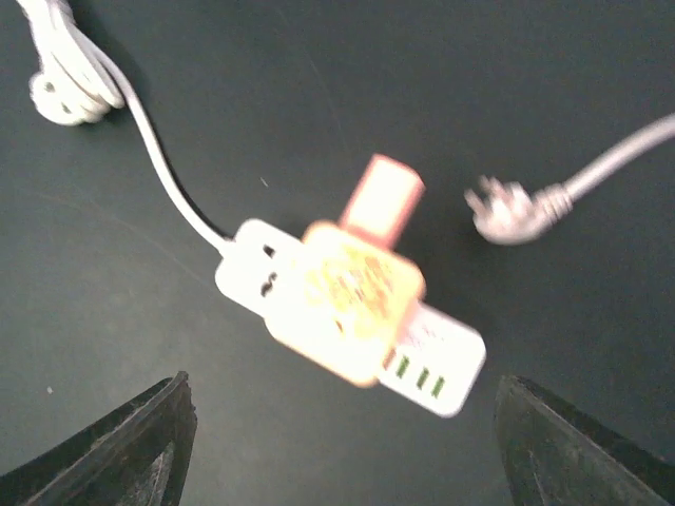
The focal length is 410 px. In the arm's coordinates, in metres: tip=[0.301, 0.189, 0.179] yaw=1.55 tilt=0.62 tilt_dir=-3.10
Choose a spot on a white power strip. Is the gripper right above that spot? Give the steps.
White power strip: at (435, 366)
Spot straight below the gripper: (352, 363)
Gap right in the image ≈ 0.045 m
Gap up in the image ≈ -0.007 m
Image right, in the arm's axes = (cos(yaw), sin(yaw)) = (cos(1.55), sin(1.55)) = (0.021, 1.000)
Image up, in the arm's axes = (-sin(yaw), cos(yaw)) = (-1.000, 0.021)
Move = gap right * image right + gap up * image up = 0.045 * (0.021, 1.000) + (-0.007) * (-1.000, 0.021) = (0.008, 0.045) m
New position = tip + move = (0.301, 0.189) + (0.008, 0.045) = (0.309, 0.234) m
Length of the move = sqrt(0.008^2 + 0.045^2) = 0.046 m
Lined up (within 0.02 m)? 0.046 >= 0.02, so no
